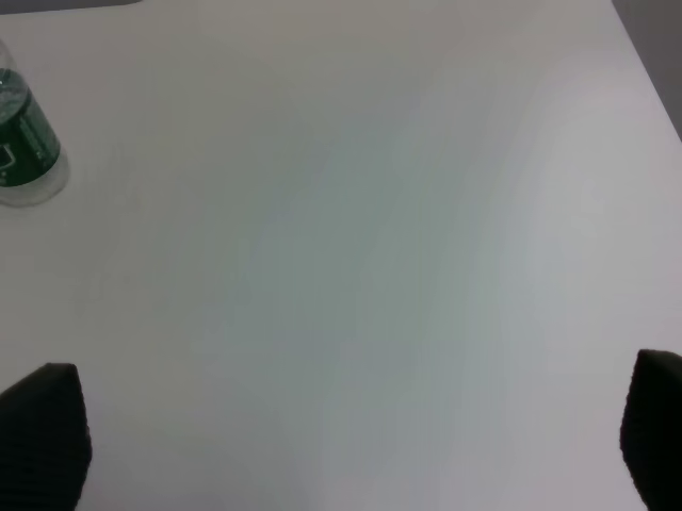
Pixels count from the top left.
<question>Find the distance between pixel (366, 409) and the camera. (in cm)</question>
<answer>31.4</answer>
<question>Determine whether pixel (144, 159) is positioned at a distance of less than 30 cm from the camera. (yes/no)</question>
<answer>no</answer>
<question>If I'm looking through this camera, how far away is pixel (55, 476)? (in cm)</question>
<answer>10.8</answer>
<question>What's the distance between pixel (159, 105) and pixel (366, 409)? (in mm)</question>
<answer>260</answer>
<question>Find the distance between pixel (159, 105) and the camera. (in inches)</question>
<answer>17.5</answer>
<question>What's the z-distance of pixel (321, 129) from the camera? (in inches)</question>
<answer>17.0</answer>
